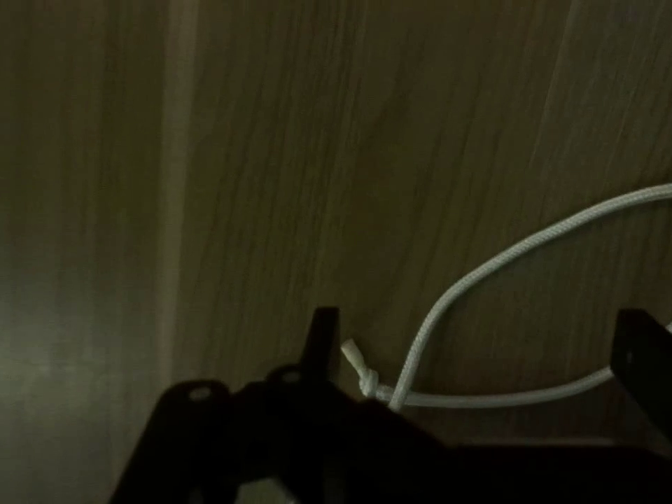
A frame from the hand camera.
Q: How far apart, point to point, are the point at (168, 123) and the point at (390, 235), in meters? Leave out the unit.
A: 0.112
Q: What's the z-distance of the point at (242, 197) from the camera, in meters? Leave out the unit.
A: 0.242
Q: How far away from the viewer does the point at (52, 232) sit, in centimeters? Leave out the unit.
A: 25.4
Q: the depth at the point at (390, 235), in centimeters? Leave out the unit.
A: 24.4
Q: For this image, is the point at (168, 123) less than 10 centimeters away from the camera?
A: no
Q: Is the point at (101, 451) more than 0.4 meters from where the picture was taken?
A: no
